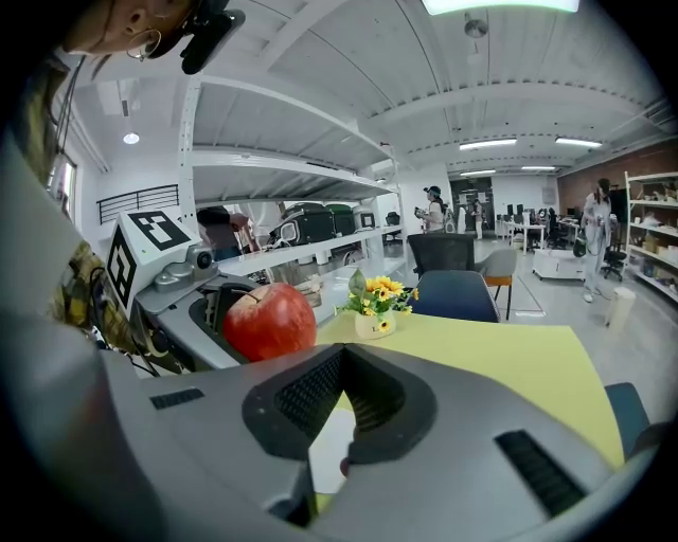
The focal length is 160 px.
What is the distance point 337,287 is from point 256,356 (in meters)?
1.165

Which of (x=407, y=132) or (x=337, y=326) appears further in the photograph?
(x=407, y=132)

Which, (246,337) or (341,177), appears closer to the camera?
(246,337)

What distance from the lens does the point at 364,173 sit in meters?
2.019

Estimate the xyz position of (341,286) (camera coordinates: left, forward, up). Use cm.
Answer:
(0.6, 128.7, -14.8)

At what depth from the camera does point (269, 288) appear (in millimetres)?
133

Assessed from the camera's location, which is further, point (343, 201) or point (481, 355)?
point (343, 201)

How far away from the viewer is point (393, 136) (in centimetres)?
277.8

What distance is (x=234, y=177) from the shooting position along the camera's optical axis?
0.632m

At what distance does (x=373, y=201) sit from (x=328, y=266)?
219.9 cm

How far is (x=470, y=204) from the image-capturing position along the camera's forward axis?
4.700 m

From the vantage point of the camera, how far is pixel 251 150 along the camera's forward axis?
102.7 cm

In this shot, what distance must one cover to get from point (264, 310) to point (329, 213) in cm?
97.1

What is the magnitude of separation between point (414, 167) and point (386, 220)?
203.2cm

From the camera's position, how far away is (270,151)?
114.8 cm

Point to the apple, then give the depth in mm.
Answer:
(269,324), 109 mm

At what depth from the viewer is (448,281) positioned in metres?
0.685

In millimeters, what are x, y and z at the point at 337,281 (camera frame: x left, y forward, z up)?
(45, 1418, -115)
